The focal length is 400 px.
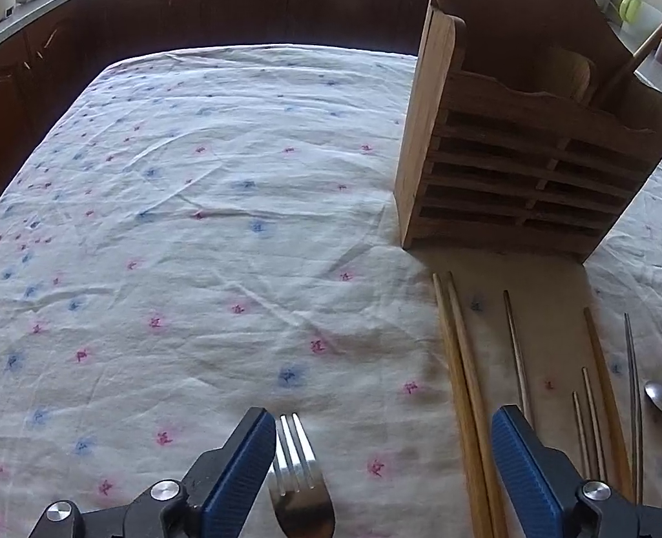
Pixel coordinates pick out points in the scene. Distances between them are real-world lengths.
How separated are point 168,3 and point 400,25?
763mm

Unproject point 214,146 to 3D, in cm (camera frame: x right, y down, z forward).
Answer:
(-9.2, -9.7, 29.5)

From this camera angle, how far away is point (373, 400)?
0.177 metres

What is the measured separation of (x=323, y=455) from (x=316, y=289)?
0.088 m

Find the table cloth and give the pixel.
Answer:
[174,210]

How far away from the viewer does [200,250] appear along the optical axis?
22.8 cm

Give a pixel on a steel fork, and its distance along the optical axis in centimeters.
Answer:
(299,507), 13.4 centimeters

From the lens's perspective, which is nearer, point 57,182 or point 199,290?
point 199,290

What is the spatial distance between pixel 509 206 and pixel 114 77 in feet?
1.532

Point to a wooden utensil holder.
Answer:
[529, 145]

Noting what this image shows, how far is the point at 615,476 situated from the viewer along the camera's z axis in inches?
5.87

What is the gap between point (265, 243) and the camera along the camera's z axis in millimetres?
233

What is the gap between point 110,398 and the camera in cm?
16.7

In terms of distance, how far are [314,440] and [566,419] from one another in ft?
0.433

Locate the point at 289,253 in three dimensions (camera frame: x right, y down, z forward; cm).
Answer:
(-2.4, -0.9, 23.0)

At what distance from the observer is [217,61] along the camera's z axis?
0.410 m

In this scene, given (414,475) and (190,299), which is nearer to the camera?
(414,475)

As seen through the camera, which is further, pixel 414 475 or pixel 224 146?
pixel 224 146

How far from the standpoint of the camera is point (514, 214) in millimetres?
216

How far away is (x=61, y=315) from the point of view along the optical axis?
0.637 feet
